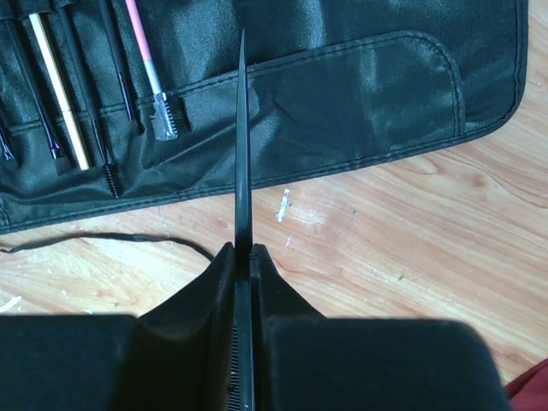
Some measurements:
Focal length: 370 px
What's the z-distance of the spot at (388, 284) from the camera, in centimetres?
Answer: 28.8
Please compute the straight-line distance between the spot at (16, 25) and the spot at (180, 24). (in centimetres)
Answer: 10.5
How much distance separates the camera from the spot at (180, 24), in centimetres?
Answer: 22.2
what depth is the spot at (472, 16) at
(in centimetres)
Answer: 22.0
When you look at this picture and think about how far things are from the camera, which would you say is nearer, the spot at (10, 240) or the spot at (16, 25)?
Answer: spot at (16, 25)
